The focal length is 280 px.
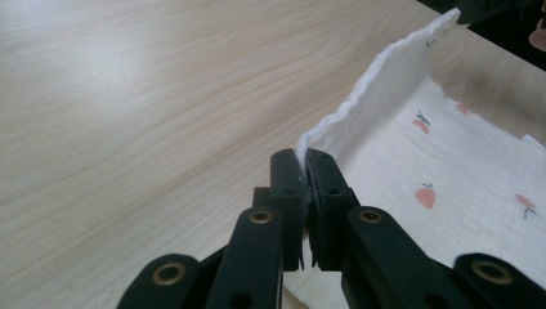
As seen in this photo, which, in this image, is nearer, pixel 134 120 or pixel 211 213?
pixel 211 213

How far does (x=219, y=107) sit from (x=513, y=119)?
319 millimetres

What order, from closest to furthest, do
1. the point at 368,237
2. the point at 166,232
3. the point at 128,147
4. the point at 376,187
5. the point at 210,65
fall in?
1. the point at 368,237
2. the point at 166,232
3. the point at 128,147
4. the point at 376,187
5. the point at 210,65

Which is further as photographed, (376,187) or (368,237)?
(376,187)

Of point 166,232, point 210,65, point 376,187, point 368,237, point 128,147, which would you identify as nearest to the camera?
point 368,237

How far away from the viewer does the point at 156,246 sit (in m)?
0.143

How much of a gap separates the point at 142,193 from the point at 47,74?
0.121 m

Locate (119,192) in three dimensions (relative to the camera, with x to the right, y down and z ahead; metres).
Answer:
(-0.085, 0.022, 0.155)

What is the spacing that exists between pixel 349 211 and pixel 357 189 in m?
0.128

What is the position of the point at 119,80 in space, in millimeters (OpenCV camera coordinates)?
(-114, -55, 206)

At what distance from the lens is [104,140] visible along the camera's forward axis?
17.3 centimetres

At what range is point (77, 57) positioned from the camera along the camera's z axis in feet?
0.693

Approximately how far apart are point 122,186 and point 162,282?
4.85 inches

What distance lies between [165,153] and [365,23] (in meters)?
0.321

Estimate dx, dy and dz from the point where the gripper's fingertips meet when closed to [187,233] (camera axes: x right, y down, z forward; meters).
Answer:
(-0.056, 0.036, 0.038)

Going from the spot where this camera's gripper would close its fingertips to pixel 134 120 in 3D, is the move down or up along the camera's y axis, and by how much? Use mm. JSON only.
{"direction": "up", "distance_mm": 29}

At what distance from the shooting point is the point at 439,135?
0.252 m

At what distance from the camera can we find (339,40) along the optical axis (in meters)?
0.322

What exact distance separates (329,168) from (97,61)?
0.210m

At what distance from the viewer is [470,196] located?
216mm

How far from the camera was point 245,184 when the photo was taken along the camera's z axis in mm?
177

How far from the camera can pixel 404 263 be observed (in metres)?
0.055

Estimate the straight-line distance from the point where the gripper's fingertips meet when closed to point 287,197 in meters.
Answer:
0.034

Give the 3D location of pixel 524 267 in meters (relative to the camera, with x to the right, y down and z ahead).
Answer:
(0.171, 0.076, 0.187)

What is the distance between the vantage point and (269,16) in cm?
32.0

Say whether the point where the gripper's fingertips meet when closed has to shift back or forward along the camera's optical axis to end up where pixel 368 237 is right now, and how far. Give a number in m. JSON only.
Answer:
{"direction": "back", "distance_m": 0.050}
